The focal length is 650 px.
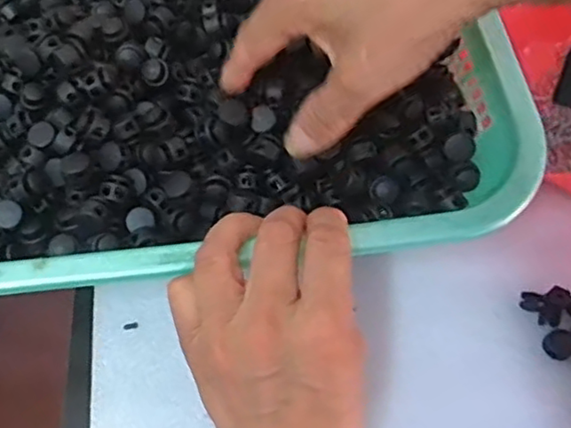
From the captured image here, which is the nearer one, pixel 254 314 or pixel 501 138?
pixel 254 314

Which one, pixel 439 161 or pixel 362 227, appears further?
pixel 439 161

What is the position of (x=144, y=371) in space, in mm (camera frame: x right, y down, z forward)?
(-85, 94, 378)

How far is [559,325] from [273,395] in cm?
21.8

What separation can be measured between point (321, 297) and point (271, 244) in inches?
1.32

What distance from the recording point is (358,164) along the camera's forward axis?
1.247ft

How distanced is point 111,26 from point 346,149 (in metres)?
0.157

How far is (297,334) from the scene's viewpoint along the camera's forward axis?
0.905 feet

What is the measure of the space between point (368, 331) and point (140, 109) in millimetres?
191

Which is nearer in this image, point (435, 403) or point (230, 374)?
point (230, 374)

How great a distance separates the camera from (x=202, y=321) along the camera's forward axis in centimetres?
29.3

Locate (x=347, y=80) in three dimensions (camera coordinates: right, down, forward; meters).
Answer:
(0.027, -0.060, 0.304)

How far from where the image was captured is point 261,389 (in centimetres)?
28.5

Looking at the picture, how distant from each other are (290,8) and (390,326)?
0.201 meters

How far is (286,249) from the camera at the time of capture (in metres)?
0.298

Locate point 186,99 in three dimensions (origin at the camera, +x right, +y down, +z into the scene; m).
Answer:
(-0.060, -0.069, 0.387)

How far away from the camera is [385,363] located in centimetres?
39.8

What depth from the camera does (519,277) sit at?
432 mm

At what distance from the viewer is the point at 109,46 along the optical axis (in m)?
0.386

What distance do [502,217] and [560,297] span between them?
4.51 inches

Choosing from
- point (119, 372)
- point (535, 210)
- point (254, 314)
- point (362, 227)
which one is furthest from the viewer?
point (535, 210)

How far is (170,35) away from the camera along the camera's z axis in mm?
414

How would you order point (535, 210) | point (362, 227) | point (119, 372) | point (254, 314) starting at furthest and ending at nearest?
1. point (535, 210)
2. point (119, 372)
3. point (362, 227)
4. point (254, 314)
